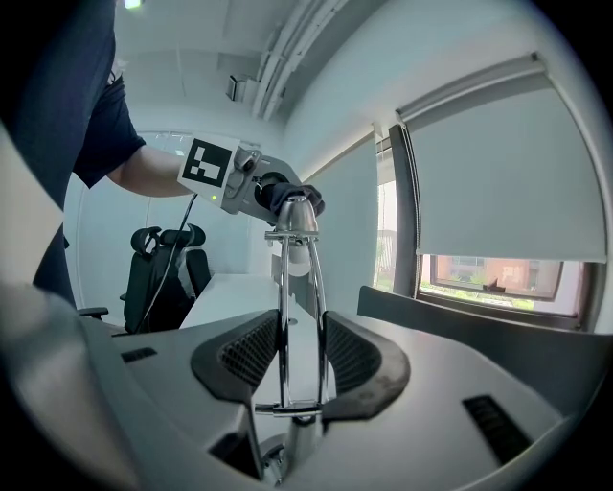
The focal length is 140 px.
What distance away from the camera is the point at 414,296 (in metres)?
0.51

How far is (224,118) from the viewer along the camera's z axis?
139.1cm

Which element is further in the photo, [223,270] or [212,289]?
[223,270]

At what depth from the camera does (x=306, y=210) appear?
14.3cm

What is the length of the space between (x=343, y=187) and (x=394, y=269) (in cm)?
53.6

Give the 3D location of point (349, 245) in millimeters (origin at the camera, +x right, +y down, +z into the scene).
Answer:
(225, 7, 745)

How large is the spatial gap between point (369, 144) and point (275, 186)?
28.53 inches

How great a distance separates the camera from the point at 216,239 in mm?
1441

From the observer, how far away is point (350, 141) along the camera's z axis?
0.76m

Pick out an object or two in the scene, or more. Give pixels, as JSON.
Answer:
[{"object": "cloth", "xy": [286, 197]}]

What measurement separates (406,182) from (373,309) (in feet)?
1.87

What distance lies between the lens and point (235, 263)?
1.52m

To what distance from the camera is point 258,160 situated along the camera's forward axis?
0.613 ft

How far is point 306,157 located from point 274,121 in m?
1.39

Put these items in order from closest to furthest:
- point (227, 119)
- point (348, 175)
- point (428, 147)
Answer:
point (428, 147)
point (348, 175)
point (227, 119)

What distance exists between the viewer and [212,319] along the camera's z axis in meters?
0.55

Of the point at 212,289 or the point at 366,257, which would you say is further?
the point at 212,289

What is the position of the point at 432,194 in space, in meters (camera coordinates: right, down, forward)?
(0.495, -0.195, 0.446)
